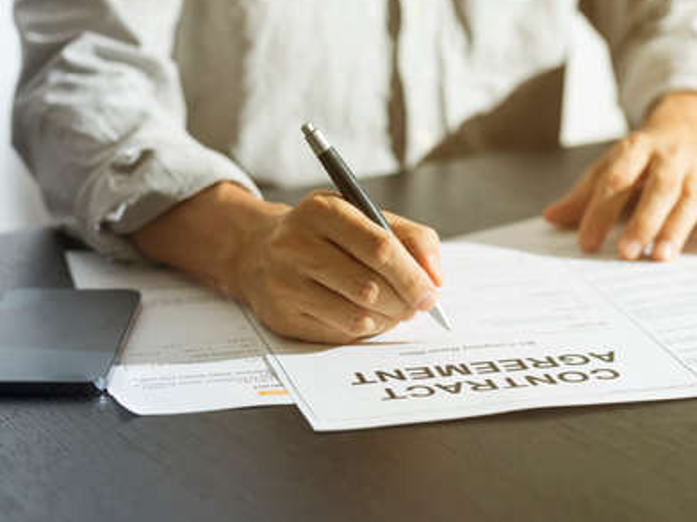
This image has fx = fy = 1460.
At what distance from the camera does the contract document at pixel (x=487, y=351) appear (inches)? around 28.5 inches
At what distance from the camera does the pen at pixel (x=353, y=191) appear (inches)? around 29.5 inches
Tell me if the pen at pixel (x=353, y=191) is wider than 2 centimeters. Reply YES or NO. NO
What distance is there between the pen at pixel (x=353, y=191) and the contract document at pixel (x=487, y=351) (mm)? around 108 millimeters
